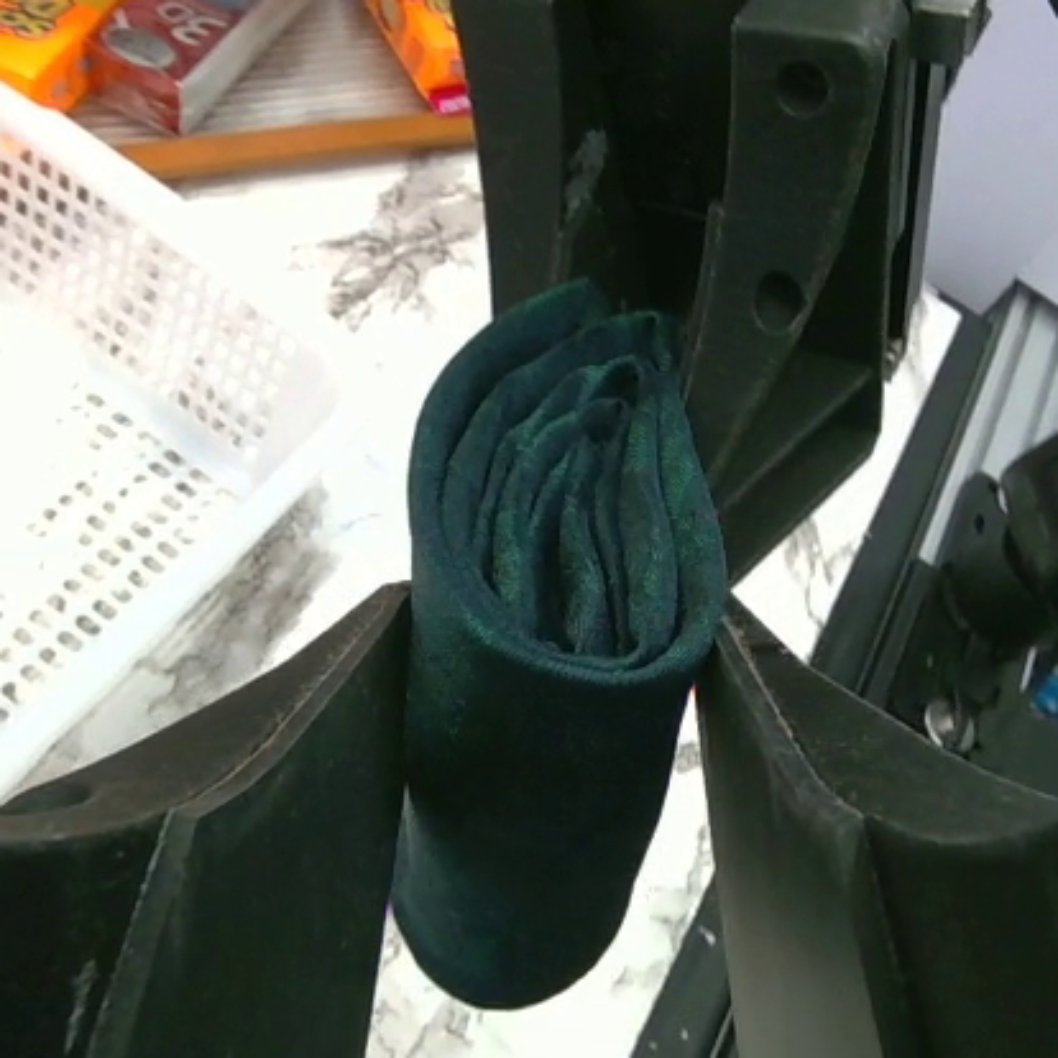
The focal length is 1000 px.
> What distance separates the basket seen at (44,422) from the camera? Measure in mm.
approx. 467 millimeters
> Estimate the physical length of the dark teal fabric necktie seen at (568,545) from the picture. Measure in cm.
approx. 11.5 centimeters
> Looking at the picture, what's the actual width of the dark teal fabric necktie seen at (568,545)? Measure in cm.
approx. 3.8 centimeters
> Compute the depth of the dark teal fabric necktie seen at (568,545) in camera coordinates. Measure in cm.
approx. 13.6 centimeters
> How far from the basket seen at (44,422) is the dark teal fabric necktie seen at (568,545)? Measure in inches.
approx. 16.5 inches
